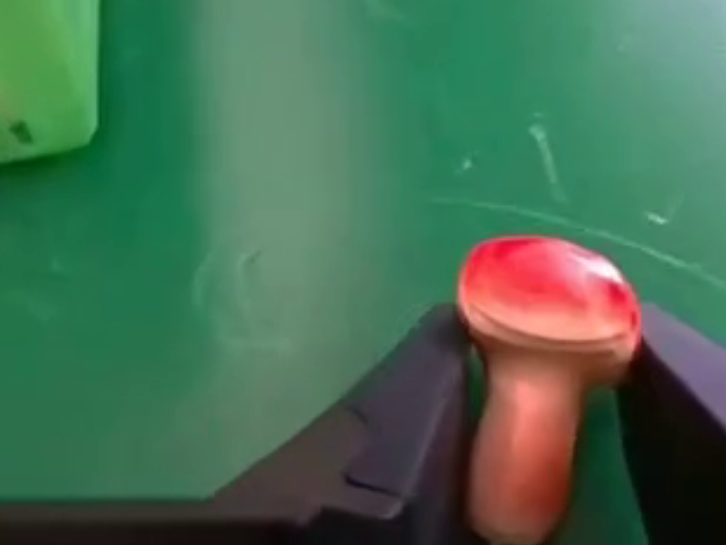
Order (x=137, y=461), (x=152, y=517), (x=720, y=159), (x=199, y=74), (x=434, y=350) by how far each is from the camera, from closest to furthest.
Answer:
(x=152, y=517) < (x=434, y=350) < (x=137, y=461) < (x=720, y=159) < (x=199, y=74)

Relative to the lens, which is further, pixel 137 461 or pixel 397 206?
pixel 397 206

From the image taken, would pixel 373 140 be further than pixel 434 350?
Yes

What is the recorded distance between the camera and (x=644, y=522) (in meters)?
0.097

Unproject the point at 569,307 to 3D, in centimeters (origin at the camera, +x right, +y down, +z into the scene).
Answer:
(2.5, 0.4, 9.1)

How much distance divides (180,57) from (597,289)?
0.362 feet

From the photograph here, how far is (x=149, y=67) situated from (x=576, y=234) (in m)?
0.095

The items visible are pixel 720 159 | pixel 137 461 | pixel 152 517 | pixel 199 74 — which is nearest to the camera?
pixel 152 517

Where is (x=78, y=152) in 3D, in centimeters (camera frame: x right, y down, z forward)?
(-5.2, -2.3, 15.1)

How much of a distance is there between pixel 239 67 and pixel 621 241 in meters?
0.087

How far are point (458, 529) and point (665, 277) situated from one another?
2.18 inches

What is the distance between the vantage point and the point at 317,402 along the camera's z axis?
0.114 meters

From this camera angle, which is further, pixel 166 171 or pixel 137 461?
pixel 166 171

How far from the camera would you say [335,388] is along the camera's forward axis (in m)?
0.115

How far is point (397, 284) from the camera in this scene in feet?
0.411

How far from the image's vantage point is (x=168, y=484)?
0.109m

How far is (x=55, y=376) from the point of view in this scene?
12.2 centimetres

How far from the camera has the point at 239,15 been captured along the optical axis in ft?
0.571

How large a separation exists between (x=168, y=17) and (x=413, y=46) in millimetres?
56

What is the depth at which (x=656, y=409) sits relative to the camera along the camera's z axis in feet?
0.275

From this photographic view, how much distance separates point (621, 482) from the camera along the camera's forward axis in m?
0.102

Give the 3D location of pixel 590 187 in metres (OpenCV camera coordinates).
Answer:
(0.041, -0.015, 0.134)

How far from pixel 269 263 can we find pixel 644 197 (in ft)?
0.217
